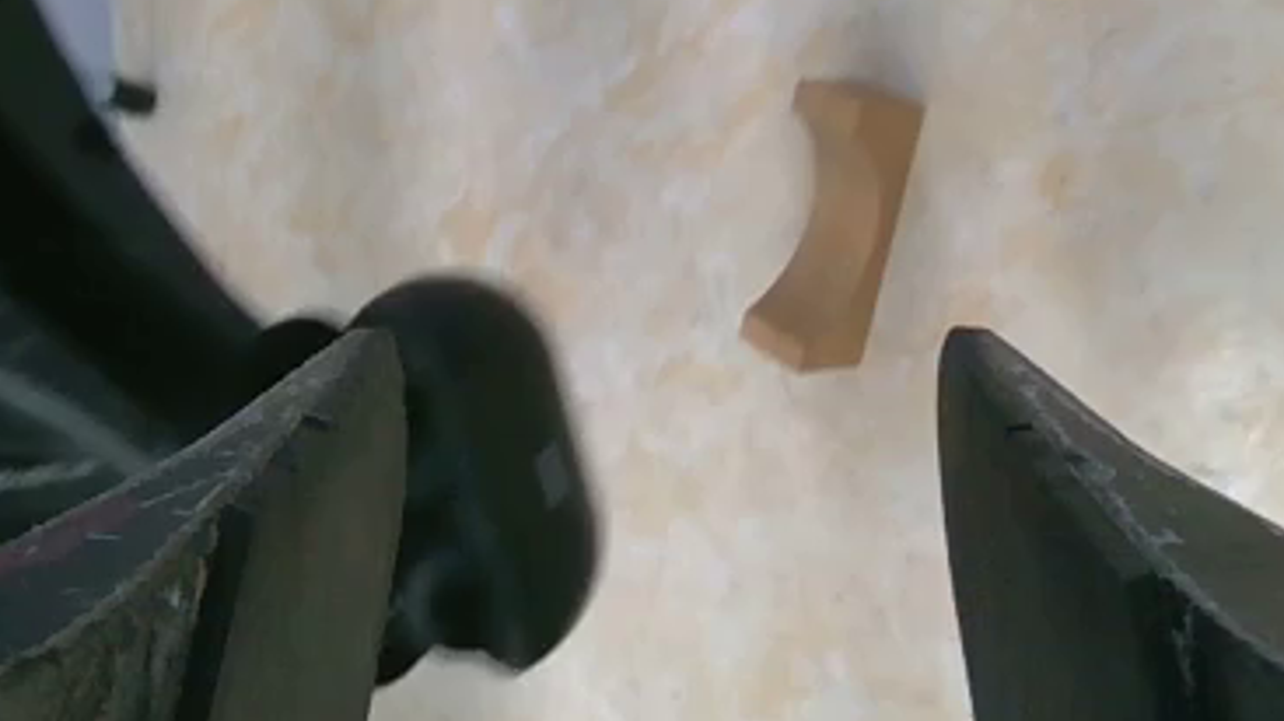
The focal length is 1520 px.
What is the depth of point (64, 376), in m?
0.23
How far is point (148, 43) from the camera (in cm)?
78.2
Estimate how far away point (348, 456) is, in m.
0.12
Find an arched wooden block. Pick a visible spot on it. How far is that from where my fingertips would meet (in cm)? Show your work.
Where the fingertips would meet: pixel (670, 360), depth ≈ 14.9 cm
Arched wooden block: pixel (806, 323), depth ≈ 40.6 cm
Ahead = object depth - fingertip depth = 40.6 - 14.9 = 25.7 cm
Right of the fingertips ≈ 2.9 cm
Down from the fingertips ≈ 2.6 cm
Straight-line distance = sqrt(ahead^2 + right^2 + down^2) = sqrt(25.7^2 + 2.9^2 + 2.6^2) = 26.0 cm
